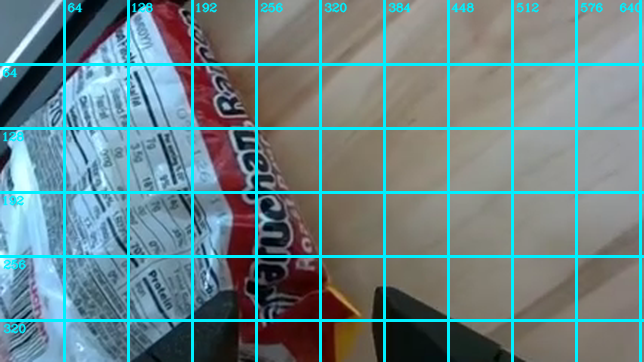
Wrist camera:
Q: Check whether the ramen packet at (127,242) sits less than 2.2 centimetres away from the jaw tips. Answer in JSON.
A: {"estimate": false}
